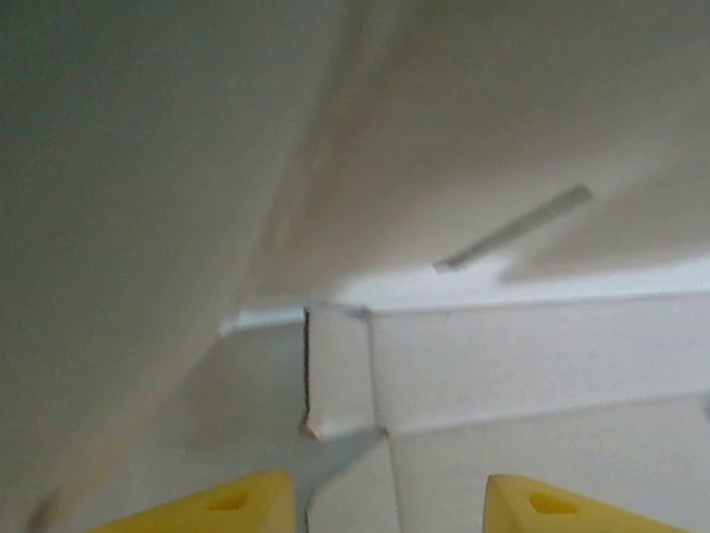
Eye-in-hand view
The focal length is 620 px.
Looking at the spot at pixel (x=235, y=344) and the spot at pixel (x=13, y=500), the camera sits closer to the spot at pixel (x=13, y=500).
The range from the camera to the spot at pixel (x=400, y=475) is 5 inches.
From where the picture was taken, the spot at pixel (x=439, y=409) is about 6 inches away.
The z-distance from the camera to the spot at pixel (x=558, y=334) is 6 inches.
